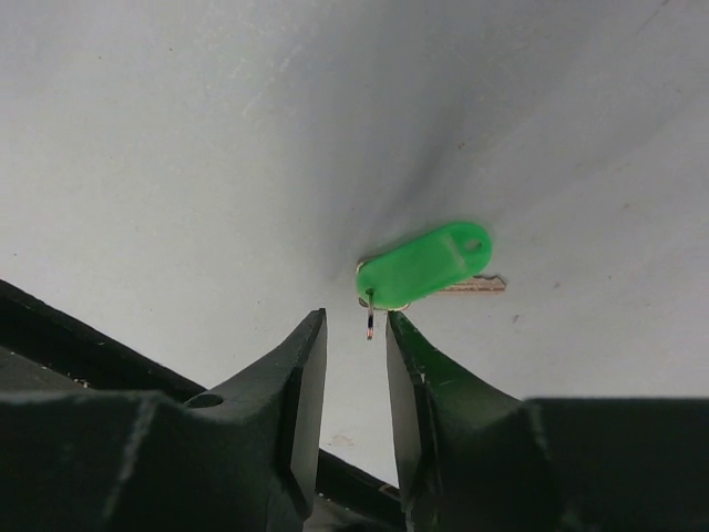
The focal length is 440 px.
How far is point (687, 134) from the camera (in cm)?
12.4
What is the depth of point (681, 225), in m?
0.14
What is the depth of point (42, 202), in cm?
14.8
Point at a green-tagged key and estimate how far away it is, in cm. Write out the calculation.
Position in the image: (427, 263)
Edge pixels: (359, 299), (492, 250)
Size in the image = sqrt((492 - 359)**2 + (299 - 250)**2) = 142 px
True size ~ 5.0 cm
Depth = focal length * true size / size in the image = 440 * 5.0 / 142 = 15.5 cm
